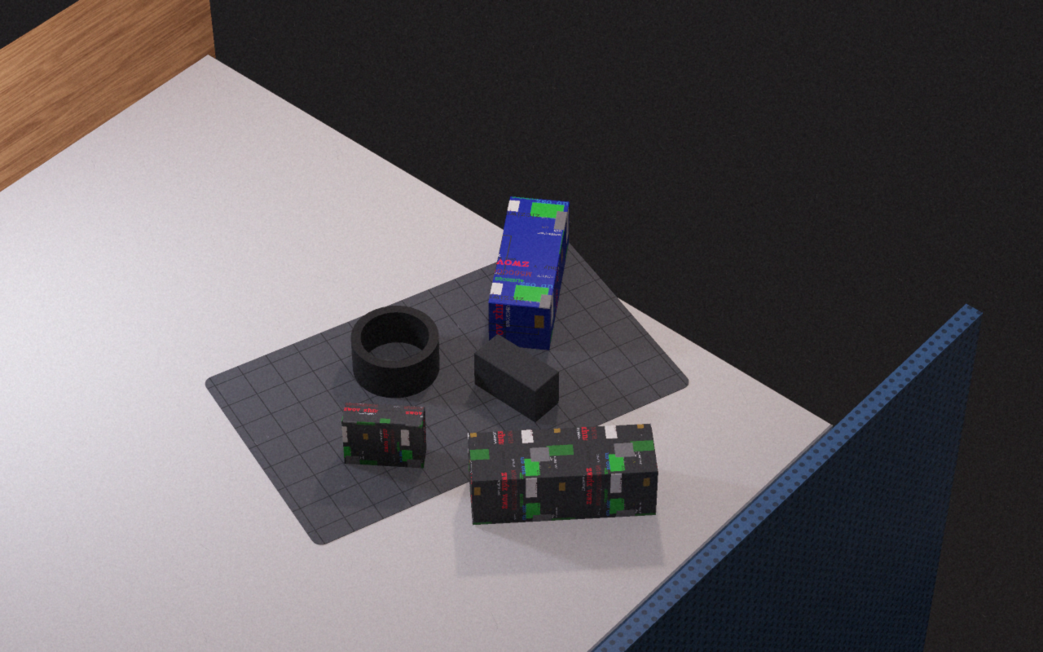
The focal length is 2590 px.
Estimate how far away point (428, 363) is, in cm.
285.5
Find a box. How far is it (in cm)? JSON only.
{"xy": [384, 434], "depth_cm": 276.2}
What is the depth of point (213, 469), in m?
2.80
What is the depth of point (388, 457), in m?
2.79
